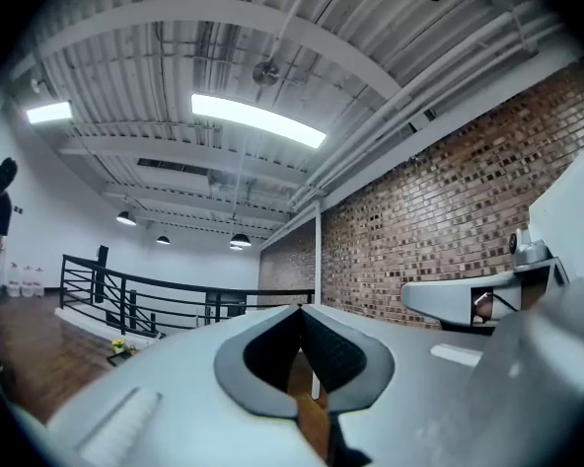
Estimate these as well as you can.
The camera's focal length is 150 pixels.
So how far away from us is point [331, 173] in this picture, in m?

~2.02 meters

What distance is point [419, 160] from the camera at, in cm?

~114 centimeters

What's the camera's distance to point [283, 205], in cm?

~407 centimeters

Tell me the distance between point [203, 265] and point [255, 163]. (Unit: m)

~5.10 meters

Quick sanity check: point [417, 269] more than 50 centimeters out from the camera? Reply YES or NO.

YES

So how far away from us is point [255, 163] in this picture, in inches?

~89 inches

